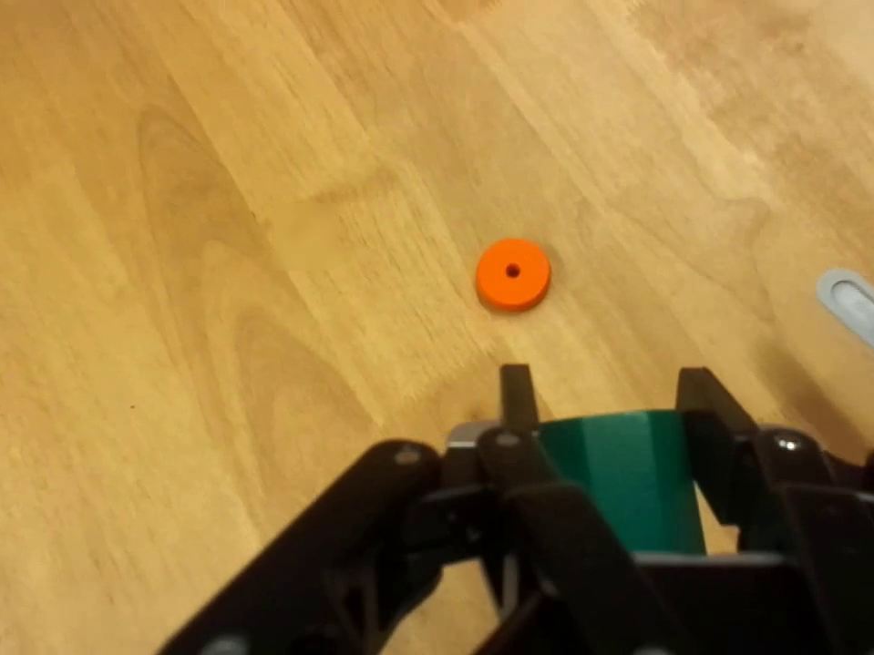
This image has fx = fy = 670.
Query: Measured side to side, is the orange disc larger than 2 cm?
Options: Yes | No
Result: Yes
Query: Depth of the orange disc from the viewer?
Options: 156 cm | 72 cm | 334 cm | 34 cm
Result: 34 cm
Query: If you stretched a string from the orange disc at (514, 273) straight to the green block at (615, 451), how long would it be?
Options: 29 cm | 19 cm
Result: 19 cm
